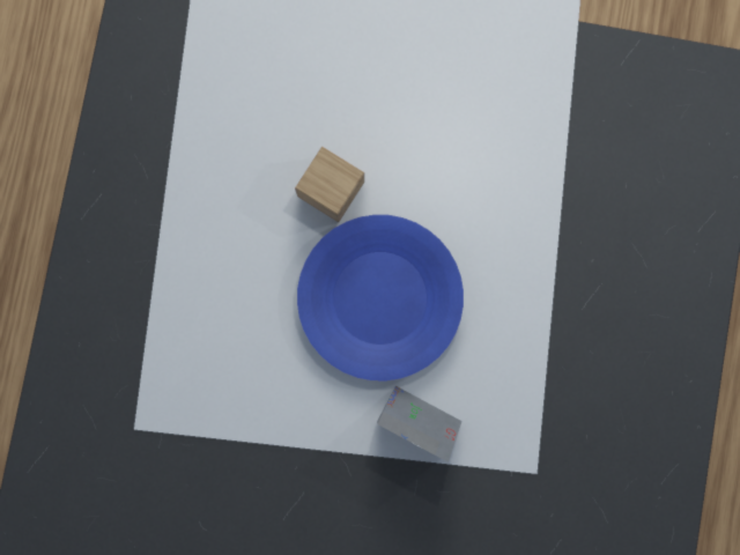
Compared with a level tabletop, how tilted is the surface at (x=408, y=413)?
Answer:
58°
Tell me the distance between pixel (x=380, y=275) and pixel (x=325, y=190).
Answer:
10 centimetres
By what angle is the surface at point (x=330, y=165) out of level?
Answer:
0°
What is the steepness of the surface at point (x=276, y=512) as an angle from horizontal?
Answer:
0°
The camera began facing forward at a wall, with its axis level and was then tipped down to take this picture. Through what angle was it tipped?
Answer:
84°
